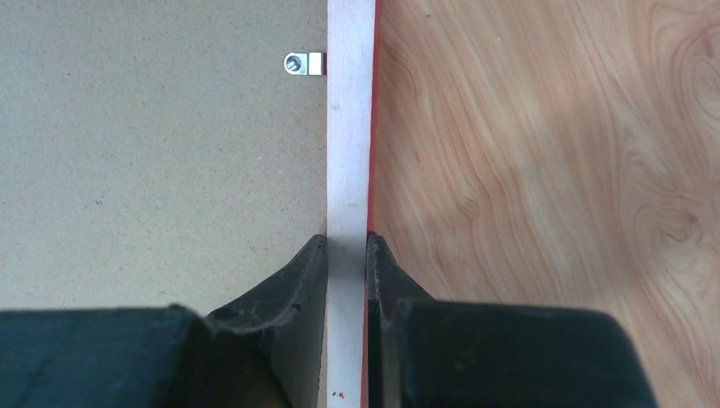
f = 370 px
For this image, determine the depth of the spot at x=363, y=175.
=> Roughly 0.129 m.
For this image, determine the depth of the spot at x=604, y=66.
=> Roughly 0.126 m.
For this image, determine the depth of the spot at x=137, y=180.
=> Roughly 0.158 m.
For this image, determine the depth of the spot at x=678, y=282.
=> Roughly 0.142 m.
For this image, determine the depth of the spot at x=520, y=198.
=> Roughly 0.143 m.
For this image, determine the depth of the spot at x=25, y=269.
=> Roughly 0.182 m.
